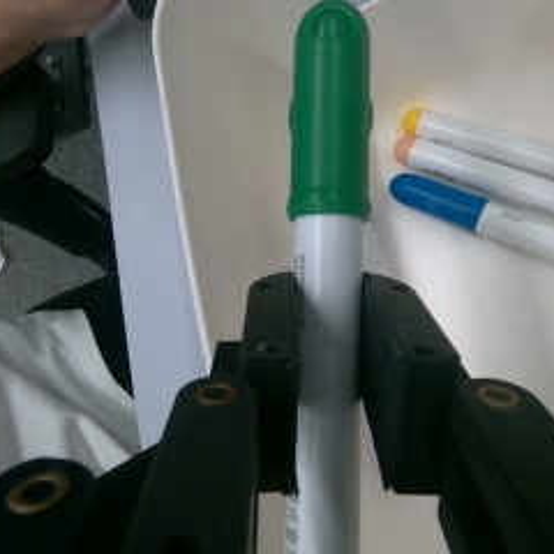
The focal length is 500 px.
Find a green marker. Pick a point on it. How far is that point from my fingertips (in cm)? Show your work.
Where the fingertips would meet: pixel (316, 306), depth ~ 11.2 cm
Green marker: pixel (326, 174), depth ~ 9.7 cm
Forward = object depth - fingertip depth = 9.7 - 11.2 = -1.5 cm
Right of the fingertips ~ 0.1 cm
Down from the fingertips ~ -2.6 cm
Total distance = sqrt(forward**2 + right**2 + down**2) = sqrt((-1.5)**2 + 0.1**2 + (-2.6)**2) = 3.0 cm
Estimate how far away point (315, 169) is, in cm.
9.8
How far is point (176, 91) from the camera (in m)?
0.15
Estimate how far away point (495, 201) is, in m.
0.23
